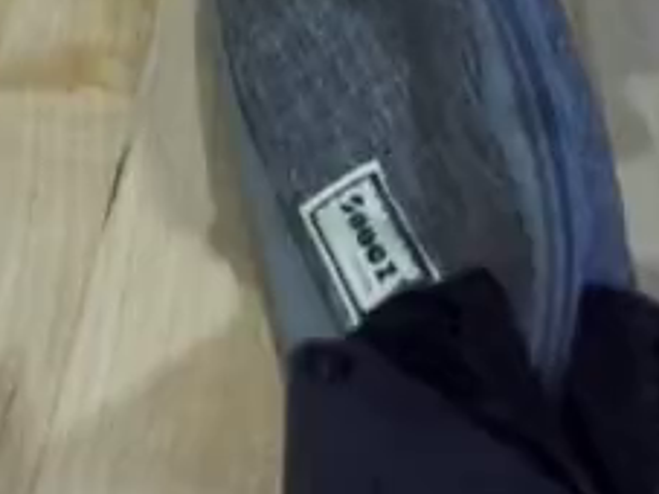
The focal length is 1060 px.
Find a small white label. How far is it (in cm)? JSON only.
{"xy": [375, 257], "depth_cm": 22.5}
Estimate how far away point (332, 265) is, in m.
0.230
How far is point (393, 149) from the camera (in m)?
0.231
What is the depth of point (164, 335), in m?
0.257
